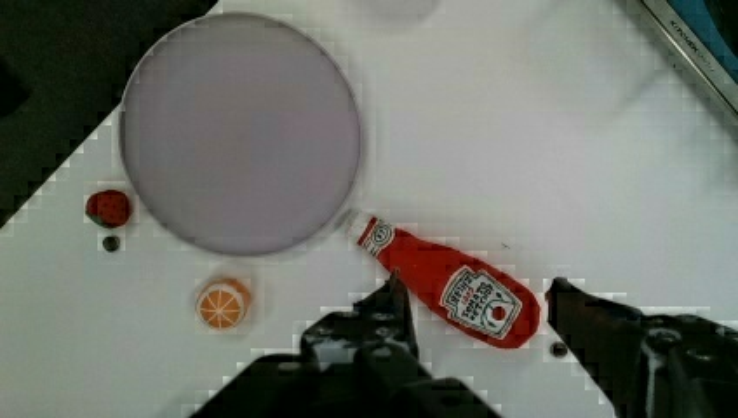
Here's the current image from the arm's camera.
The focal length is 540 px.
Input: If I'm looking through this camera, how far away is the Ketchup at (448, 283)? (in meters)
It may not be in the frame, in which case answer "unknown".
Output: Around 0.514 meters.
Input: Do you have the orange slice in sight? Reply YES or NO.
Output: YES.
